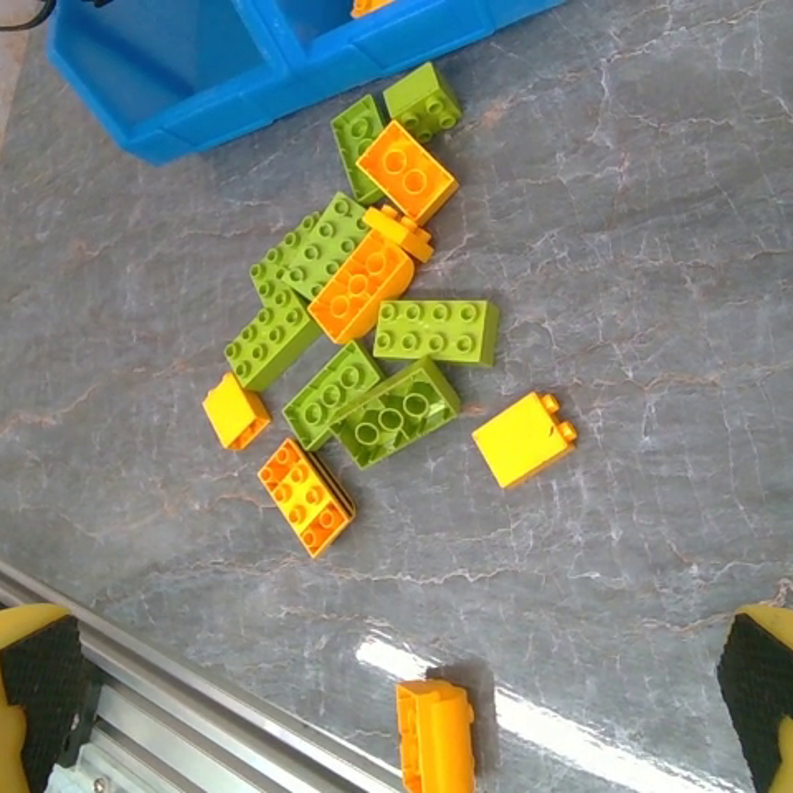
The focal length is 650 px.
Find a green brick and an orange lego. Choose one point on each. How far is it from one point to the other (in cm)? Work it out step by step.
Green brick: at (349, 375), depth ≈ 37.4 cm
Orange lego: at (397, 161), depth ≈ 35.4 cm
Difference across the image ≈ 12.1 cm
Depth difference = 37.4 - 35.4 = 2.0 cm
Distance = √(difference across the image² + depth difference²) = √(12.1² + 2.0²) = 12.3 cm
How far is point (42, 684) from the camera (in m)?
0.084
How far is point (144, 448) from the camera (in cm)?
46.7
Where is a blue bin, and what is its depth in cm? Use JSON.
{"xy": [180, 78], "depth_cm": 48.5}
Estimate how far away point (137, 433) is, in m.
0.474
